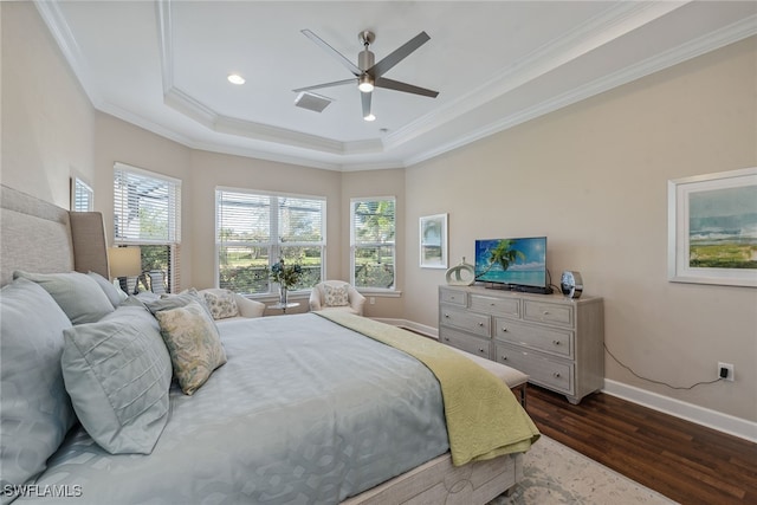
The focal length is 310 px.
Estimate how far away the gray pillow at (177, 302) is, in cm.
163.7
